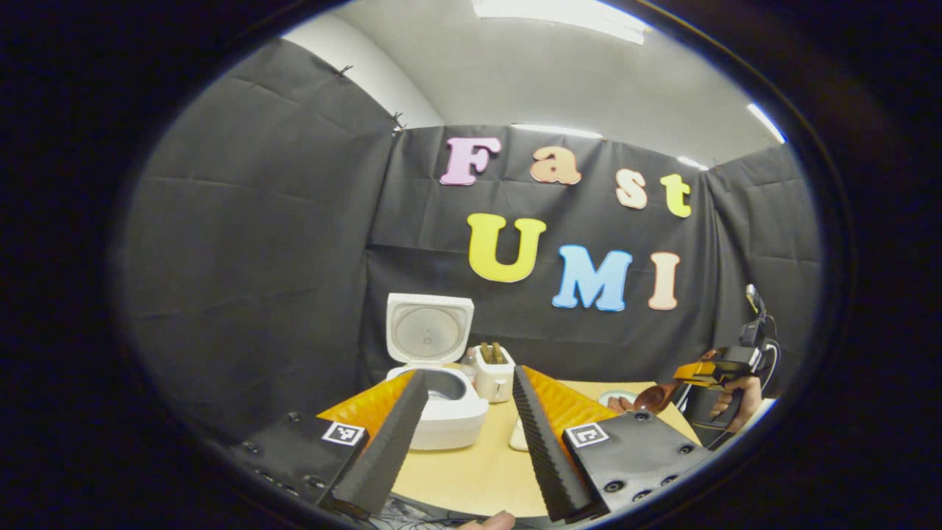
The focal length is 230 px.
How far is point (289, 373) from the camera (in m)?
0.67
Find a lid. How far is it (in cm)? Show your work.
Position in the image: (427, 319)
Edge pixels: (386, 326), (469, 333)
Span in pixels = √((469 − 386)² + (333 − 326)²) = 83 px
Real span ≈ 26.1 cm
Distance from the camera = focal length × real span ÷ span in pixels = 230 × 26.1 ÷ 83 = 72.3 cm
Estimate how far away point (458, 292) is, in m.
1.10
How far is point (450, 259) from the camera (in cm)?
112.0
